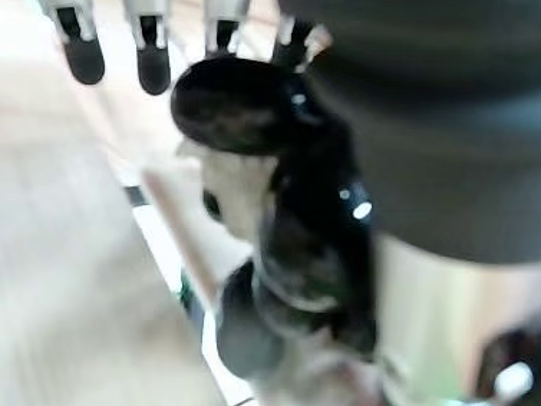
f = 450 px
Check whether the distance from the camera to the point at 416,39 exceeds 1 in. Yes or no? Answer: yes
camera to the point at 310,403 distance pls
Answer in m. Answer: 0.13
